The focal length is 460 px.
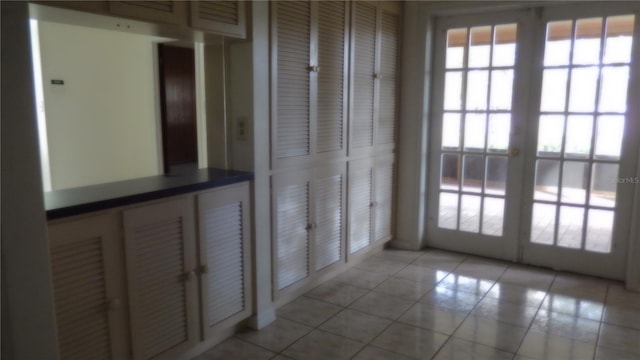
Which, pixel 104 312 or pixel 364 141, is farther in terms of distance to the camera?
pixel 364 141

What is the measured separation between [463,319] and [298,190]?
126 centimetres

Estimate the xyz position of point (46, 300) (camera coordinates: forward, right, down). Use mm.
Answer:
(1568, -927, 408)

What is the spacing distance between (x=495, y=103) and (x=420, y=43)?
2.55 feet

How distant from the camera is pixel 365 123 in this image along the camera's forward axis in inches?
138

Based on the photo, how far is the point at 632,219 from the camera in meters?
3.21

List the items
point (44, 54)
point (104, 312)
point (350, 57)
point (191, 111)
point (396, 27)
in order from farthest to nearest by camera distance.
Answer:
point (396, 27) > point (350, 57) > point (191, 111) > point (44, 54) > point (104, 312)

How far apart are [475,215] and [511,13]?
5.30 ft

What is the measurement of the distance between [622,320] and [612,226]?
846mm

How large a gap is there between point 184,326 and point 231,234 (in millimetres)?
500

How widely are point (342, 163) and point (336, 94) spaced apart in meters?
0.48

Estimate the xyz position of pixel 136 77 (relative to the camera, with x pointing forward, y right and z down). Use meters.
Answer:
(2.56, -1.02, -0.57)

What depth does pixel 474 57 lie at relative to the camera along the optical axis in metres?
3.73

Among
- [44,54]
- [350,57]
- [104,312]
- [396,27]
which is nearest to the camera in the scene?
[104,312]

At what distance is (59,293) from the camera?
169 centimetres

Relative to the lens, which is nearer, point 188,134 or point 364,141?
point 188,134

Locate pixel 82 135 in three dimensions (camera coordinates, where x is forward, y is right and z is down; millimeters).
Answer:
(2410, -1237, -232)

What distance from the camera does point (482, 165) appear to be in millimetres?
3791

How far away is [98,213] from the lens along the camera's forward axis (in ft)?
5.83

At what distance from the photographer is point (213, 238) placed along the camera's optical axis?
2.31 m

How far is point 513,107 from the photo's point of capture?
359cm

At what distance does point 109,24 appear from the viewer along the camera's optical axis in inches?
77.9
